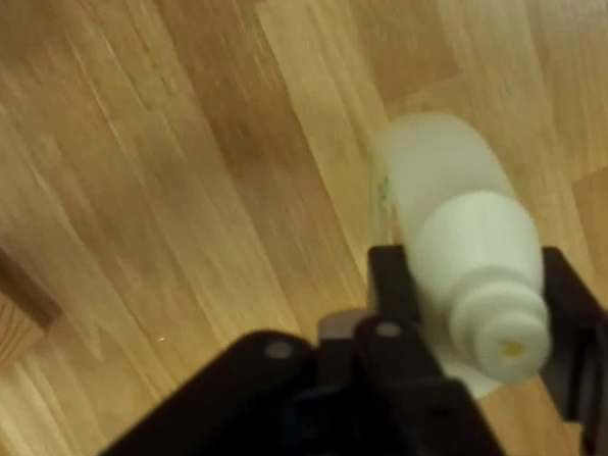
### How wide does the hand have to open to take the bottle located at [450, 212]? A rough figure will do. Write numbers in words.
three centimetres

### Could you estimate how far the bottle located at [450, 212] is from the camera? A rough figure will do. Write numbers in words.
sixteen centimetres

